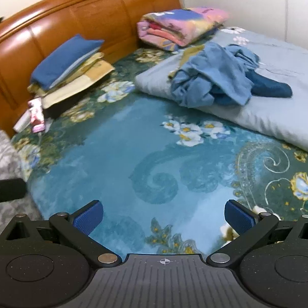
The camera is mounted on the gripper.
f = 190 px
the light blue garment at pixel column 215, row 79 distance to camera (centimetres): 50.0
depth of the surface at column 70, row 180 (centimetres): 55.8
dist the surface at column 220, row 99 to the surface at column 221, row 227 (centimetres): 38.6
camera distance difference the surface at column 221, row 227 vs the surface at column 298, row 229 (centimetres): 30.5
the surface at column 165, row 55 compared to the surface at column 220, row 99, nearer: surface at column 220, row 99
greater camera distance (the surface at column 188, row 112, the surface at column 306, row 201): surface at column 188, row 112
